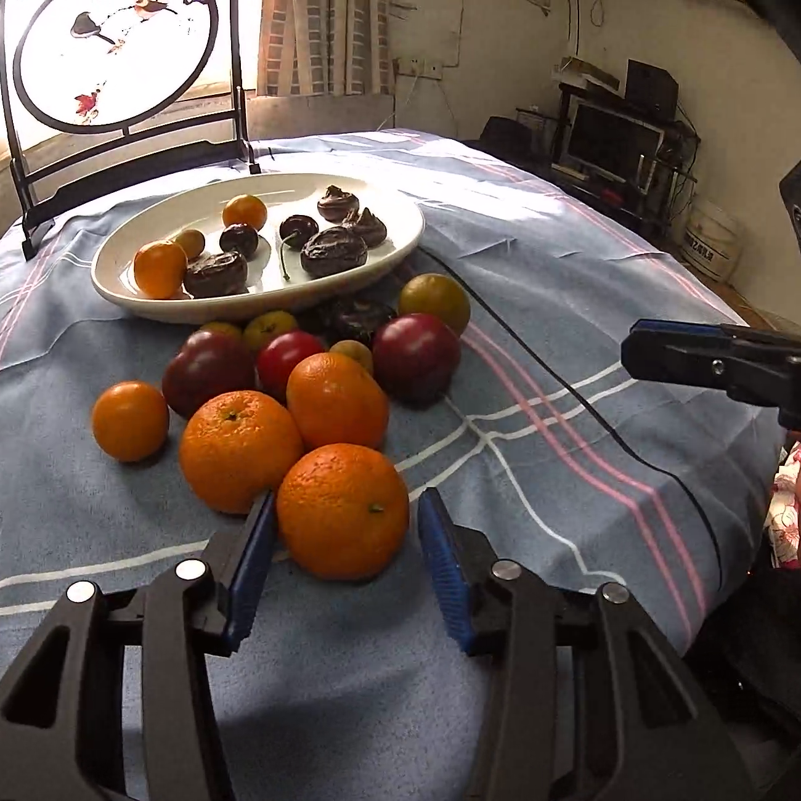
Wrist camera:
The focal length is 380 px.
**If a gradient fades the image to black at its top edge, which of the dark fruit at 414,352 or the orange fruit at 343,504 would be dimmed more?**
the dark fruit

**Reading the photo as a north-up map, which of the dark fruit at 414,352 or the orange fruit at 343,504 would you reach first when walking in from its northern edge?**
the dark fruit

